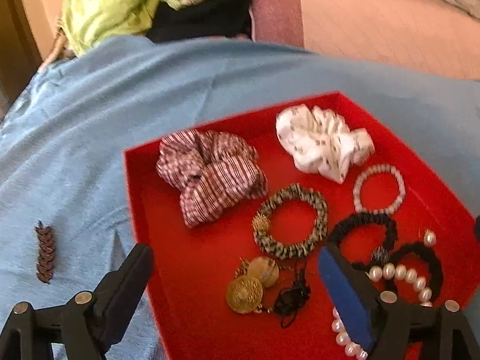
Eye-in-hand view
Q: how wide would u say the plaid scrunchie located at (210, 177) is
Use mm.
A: approximately 73 mm
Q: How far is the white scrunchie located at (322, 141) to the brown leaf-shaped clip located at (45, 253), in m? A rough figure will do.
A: approximately 0.26 m
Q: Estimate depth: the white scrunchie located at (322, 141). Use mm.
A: approximately 187 mm
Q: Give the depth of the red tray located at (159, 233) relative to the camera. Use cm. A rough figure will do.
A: approximately 18 cm
